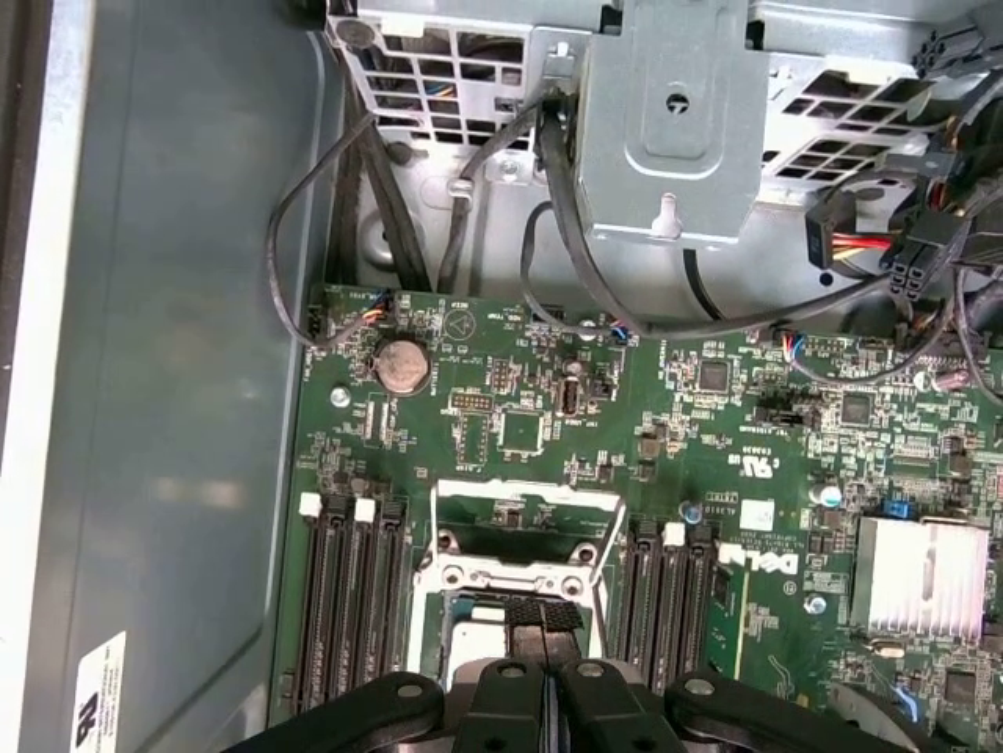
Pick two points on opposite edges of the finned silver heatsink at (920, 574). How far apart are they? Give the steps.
Actual size ~ 4.2 cm
Edge pixels: (915, 632), (925, 523)
Size in pixels = sqrt((925 - 915)**2 + (632 - 523)**2) = 109 px
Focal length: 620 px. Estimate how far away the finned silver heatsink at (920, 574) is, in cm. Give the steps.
Depth = focal length * actual size / size in pixels = 620 * 4.2 / 109 = 23.9 cm
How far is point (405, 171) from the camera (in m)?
0.268
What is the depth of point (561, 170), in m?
0.173
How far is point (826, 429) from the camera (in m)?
0.246
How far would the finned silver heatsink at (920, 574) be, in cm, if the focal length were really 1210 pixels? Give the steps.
Depth = focal length * actual size / size in pixels = 1210 * 4.2 / 109 = 46.6 cm
